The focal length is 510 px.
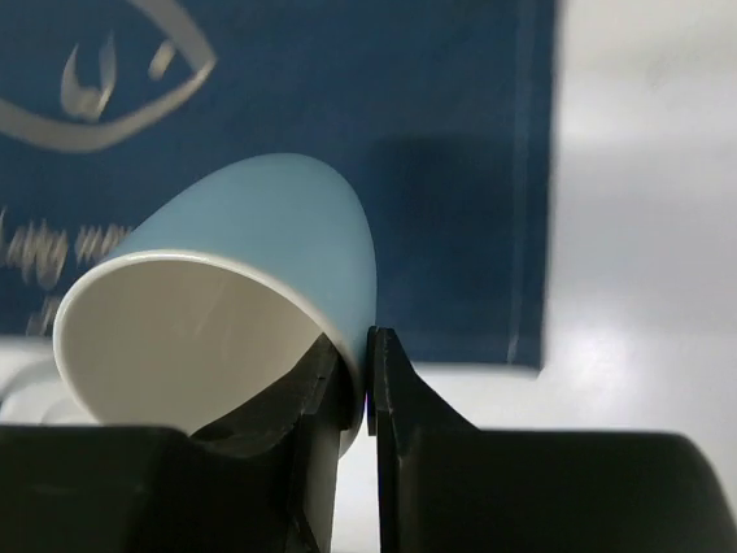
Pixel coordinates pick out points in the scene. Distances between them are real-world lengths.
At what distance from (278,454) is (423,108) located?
25.5 centimetres

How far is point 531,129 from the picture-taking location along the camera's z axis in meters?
0.277

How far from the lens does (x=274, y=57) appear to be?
0.295m

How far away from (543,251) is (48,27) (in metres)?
0.333

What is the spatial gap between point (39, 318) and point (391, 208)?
0.927 ft

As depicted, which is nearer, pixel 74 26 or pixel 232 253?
pixel 232 253

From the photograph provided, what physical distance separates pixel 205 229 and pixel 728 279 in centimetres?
29.0

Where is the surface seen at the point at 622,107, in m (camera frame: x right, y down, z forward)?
(0.136, -0.091, 0.267)

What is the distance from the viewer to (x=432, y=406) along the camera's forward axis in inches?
3.47

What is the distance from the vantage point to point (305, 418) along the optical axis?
8.4cm

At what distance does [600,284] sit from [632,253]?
2.5cm

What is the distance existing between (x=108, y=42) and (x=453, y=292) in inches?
10.31

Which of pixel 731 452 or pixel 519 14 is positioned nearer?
pixel 519 14

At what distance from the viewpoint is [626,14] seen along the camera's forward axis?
0.833ft

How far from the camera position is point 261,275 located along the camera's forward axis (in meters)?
0.116

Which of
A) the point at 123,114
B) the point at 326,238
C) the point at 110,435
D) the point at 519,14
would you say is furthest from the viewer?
the point at 123,114

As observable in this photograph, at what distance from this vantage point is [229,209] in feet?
0.432

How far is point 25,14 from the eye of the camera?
0.318 metres

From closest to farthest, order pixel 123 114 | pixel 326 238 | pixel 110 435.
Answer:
pixel 110 435 < pixel 326 238 < pixel 123 114

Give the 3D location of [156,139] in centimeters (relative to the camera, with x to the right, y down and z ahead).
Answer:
(-13.5, -8.7, 32.5)

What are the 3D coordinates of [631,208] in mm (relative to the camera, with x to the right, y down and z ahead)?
(147, -38, 280)

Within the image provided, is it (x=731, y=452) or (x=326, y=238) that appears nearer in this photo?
(x=326, y=238)

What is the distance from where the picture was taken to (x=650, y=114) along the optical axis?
0.869 ft
